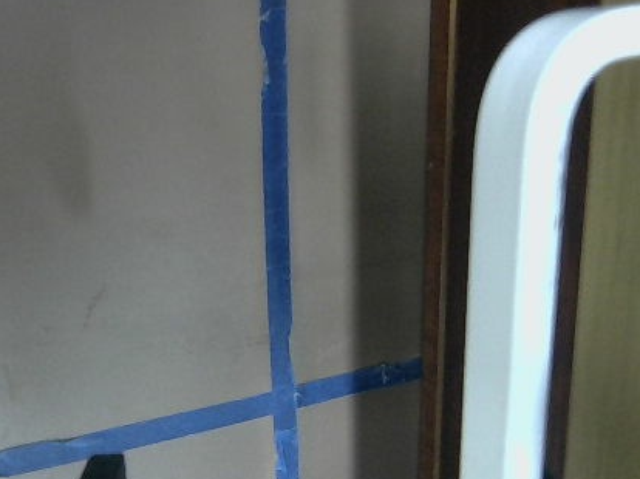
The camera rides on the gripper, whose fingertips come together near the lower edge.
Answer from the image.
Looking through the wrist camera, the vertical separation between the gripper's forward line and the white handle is nine centimetres up.
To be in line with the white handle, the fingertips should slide four centimetres right.
